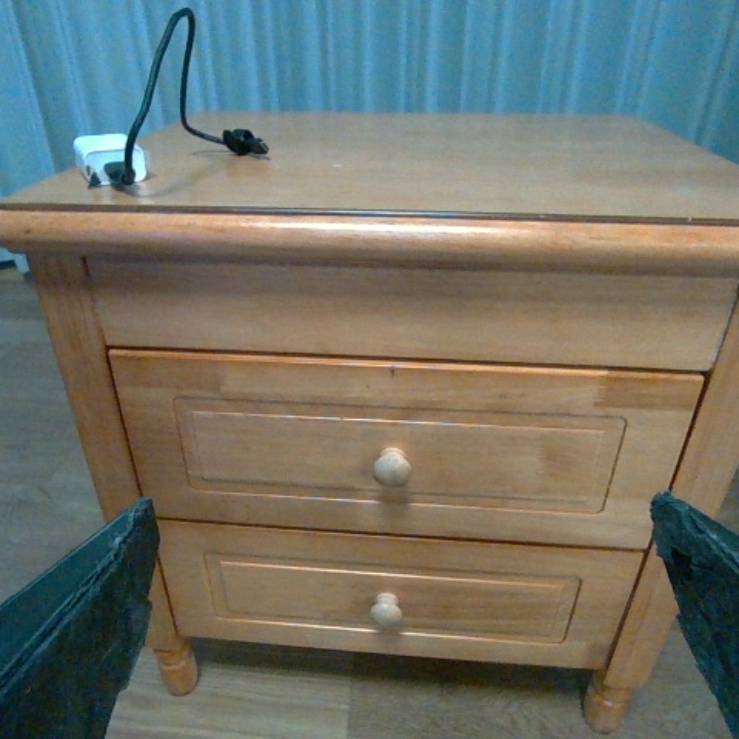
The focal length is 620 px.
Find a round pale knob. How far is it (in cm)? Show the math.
Location: (390, 465)
Edge pixels: (392, 447), (392, 487)
Apparent span = 487 - 447 = 40 px
Actual span ≈ 2.6 cm
Depth = focal length · actual span / apparent span = 620 · 2.6 / 40 = 40.3 cm
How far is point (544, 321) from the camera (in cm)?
35.7
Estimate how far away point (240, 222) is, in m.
0.338
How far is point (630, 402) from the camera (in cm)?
38.2
